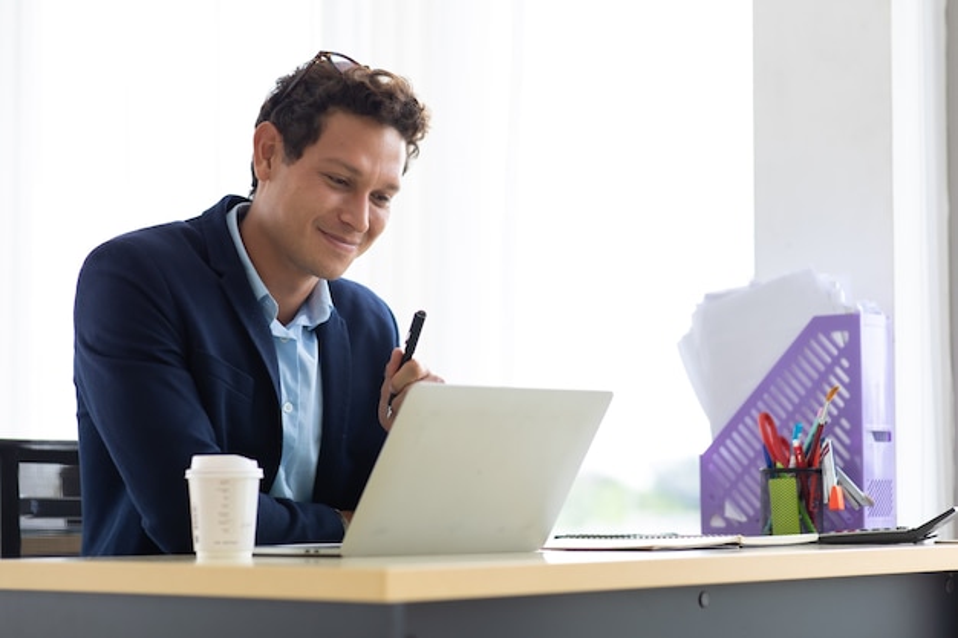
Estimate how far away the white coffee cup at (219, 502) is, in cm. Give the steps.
Edge pixels: (223, 455), (223, 562)
Real size ≈ 11.5 cm
Size in pixels = 562 - 455 = 107 px
Focal length ≈ 2790 px
Depth = focal length * real size / size in pixels = 2790 * 11.5 / 107 = 299.9 cm
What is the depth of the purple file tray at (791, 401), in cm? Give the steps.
Edge pixels: (821, 315), (821, 532)
Real size ≈ 30.8 cm
Size in pixels = 532 - 315 = 217 px
Depth = focal length * real size / size in pixels = 2790 * 30.8 / 217 = 396.0 cm
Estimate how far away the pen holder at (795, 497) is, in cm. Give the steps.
Edge pixels: (791, 468), (791, 535)
Real size ≈ 9.1 cm
Size in pixels = 535 - 468 = 67 px
Depth = focal length * real size / size in pixels = 2790 * 9.1 / 67 = 378.9 cm
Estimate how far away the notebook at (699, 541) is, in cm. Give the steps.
Edge pixels: (546, 543), (818, 541)
Real size ≈ 33.2 cm
Size in pixels = sqrt((818 - 546)^2 + (543 - 541)^2) = 272 px
Depth = focal length * real size / size in pixels = 2790 * 33.2 / 272 = 340.5 cm
